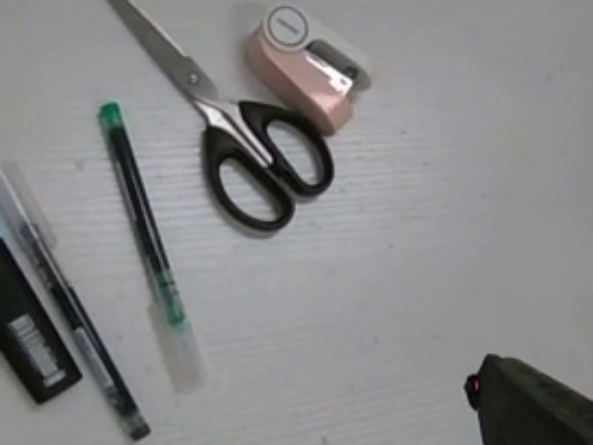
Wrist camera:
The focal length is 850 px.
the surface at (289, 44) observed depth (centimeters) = 42.5
